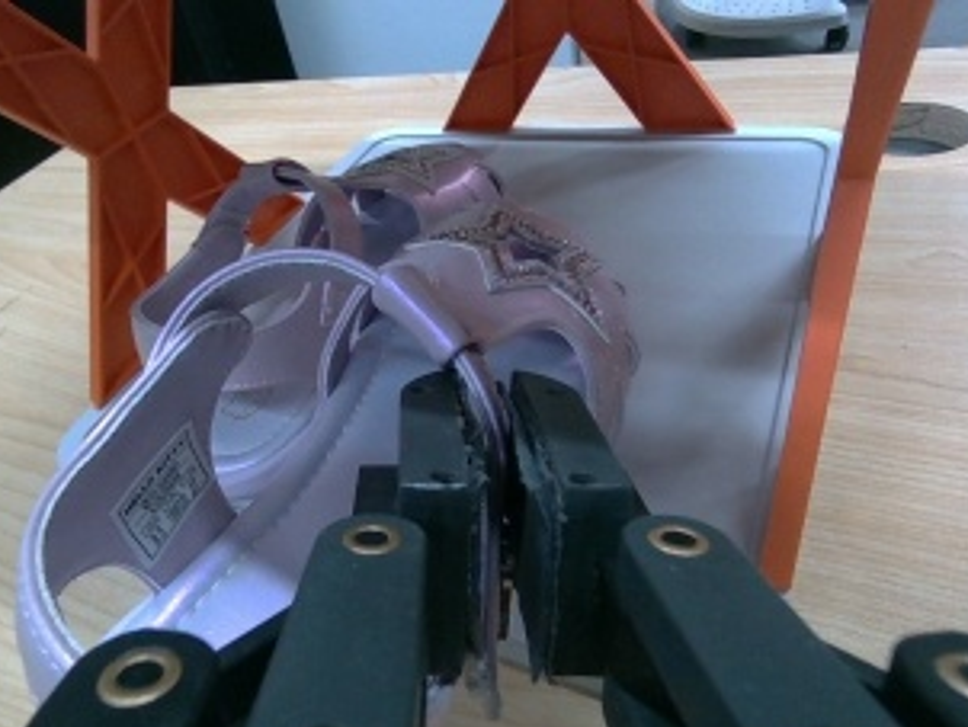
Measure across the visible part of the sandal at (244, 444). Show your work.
True size: about 12.5 cm
Edges: (21, 566), (590, 258)
Size in pixels = sqrt((590 - 21)^2 + (566 - 258)^2) = 647 px
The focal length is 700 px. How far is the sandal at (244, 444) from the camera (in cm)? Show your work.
Depth = focal length * true size / size in pixels = 700 * 12.5 / 647 = 13.5 cm
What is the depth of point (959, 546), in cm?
16.7
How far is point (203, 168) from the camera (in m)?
0.289
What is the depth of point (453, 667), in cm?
7.9
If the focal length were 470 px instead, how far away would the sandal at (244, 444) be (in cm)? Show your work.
Depth = focal length * true size / size in pixels = 470 * 12.5 / 647 = 9.1 cm
